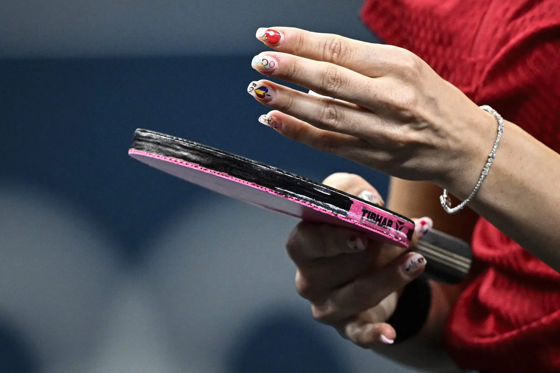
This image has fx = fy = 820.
The distance from the camera to the silver bracelet is 45.2 cm.
The maximum extent of the silver bracelet is roughly 6.3 cm.
